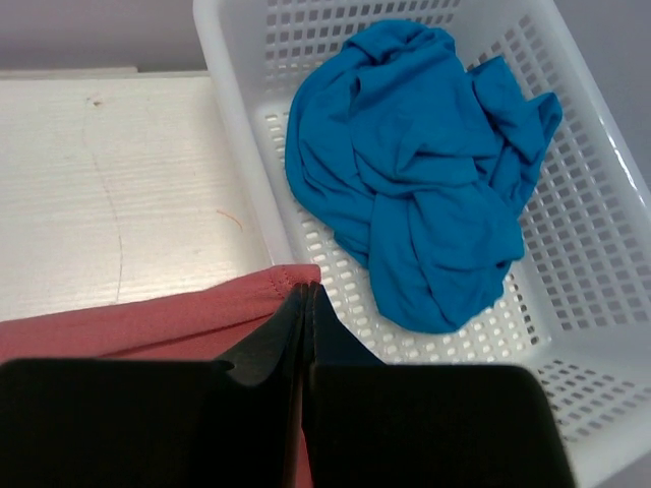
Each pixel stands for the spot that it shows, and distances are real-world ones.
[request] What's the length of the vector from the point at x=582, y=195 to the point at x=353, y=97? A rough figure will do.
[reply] Approx. 19 cm.
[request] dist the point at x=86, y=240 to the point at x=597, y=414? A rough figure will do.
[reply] Approx. 36 cm.
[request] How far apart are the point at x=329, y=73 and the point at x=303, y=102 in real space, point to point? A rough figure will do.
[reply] Approx. 3 cm.
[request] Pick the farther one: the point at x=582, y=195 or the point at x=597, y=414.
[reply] The point at x=582, y=195.
